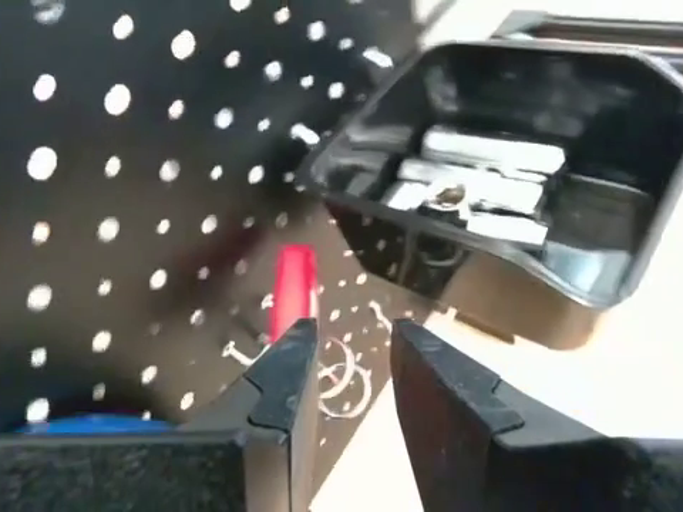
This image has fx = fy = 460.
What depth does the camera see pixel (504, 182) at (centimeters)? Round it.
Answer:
About 19 cm.
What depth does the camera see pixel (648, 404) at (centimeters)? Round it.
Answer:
About 30 cm.
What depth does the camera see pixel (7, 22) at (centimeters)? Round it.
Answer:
About 10 cm.
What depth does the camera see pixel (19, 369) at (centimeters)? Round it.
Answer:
About 12 cm.
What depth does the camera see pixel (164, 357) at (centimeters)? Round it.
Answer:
About 16 cm.
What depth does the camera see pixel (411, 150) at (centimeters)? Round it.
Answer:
About 21 cm.
